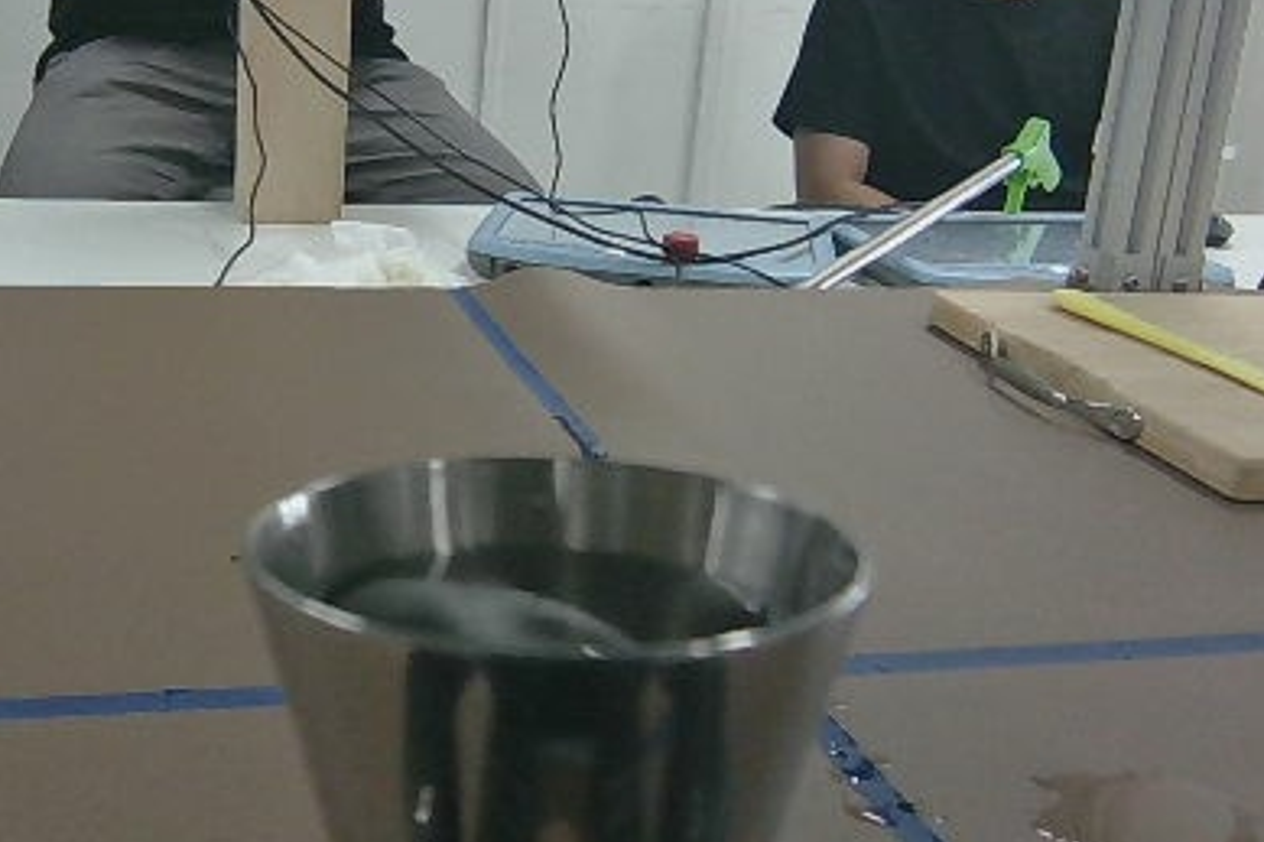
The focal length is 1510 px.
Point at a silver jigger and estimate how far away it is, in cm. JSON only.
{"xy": [560, 668], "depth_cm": 12.0}
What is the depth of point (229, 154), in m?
1.649
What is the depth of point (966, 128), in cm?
196.0
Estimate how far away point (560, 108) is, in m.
2.811
